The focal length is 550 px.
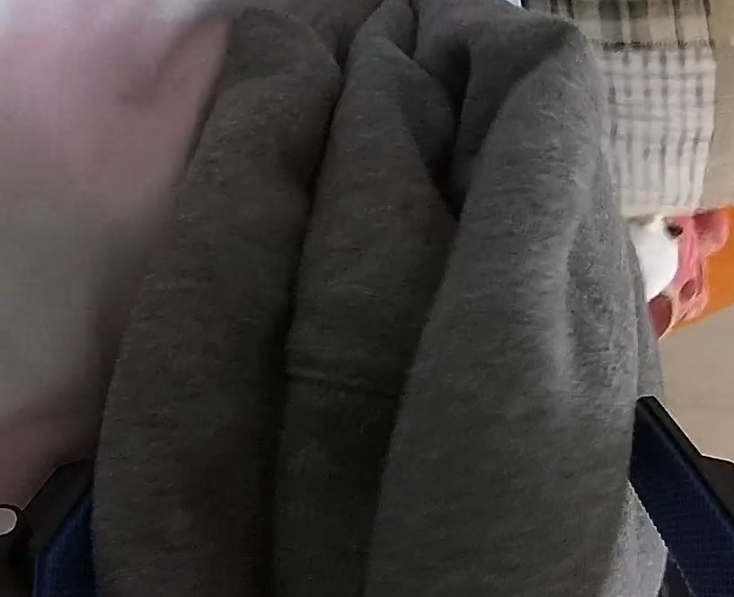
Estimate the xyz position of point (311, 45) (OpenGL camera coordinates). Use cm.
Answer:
(-1.4, 5.9, -12.1)

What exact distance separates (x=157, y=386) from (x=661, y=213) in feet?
1.885

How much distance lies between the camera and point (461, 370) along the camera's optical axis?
0.079 metres

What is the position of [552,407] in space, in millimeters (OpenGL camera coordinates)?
(27, -16, -77)

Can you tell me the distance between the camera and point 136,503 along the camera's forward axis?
0.268 ft

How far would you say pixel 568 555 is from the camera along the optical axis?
0.229 feet

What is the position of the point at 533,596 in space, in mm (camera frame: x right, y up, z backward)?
(22, -42, -66)

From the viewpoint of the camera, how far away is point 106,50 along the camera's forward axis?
0.089m

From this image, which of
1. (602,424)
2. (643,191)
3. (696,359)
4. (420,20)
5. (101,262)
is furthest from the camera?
(696,359)

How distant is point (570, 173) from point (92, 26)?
92mm

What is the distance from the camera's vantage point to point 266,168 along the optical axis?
107mm

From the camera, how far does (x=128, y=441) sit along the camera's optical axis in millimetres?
86

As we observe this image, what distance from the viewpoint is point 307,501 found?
0.090 meters

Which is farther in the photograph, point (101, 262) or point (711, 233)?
point (711, 233)

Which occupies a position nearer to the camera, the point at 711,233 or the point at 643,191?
the point at 643,191

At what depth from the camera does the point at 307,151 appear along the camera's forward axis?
0.114 metres

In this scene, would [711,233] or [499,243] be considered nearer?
[499,243]

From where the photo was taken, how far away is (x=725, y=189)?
476 mm

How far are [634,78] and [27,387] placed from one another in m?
0.448

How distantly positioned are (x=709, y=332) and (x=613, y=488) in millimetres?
2604

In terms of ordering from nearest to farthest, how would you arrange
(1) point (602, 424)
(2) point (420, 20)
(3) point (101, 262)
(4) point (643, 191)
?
1. (1) point (602, 424)
2. (3) point (101, 262)
3. (2) point (420, 20)
4. (4) point (643, 191)

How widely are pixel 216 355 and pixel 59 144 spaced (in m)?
0.048
